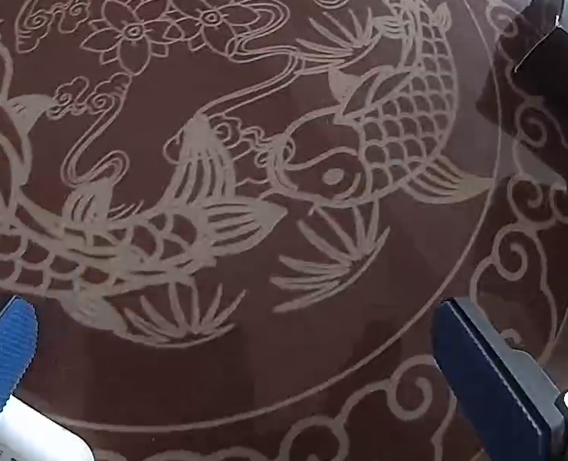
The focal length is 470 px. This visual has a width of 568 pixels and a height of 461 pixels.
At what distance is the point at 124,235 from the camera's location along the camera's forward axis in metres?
0.125

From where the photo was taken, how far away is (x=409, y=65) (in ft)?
0.543

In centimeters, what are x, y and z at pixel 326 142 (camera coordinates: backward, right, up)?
(-14.7, 1.4, 2.8)

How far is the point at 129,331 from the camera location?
0.388ft

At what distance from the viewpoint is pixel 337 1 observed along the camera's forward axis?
16.7 centimetres

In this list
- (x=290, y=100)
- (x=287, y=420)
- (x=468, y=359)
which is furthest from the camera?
(x=290, y=100)

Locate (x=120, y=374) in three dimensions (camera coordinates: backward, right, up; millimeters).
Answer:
(-115, -41, -39)

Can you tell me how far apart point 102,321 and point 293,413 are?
57 millimetres

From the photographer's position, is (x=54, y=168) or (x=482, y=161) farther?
(x=482, y=161)

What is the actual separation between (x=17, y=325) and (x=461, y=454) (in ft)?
0.432

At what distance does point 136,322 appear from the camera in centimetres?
12.0

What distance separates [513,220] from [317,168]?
0.076m

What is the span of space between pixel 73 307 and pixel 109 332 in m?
0.012

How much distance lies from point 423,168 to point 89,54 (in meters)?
0.118

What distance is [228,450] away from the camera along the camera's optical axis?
116mm

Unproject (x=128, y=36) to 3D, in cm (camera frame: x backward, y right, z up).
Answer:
(-14.2, -5.2, 6.5)

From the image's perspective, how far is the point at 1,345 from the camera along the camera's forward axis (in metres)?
0.090

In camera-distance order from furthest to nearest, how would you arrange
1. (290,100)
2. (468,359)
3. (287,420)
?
(290,100), (287,420), (468,359)

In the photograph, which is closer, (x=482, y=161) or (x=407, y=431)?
(x=407, y=431)

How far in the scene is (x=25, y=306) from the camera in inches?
4.11

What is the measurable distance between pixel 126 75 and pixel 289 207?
67 millimetres

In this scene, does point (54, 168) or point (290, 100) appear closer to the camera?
point (54, 168)

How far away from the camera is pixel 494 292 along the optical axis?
0.147 metres
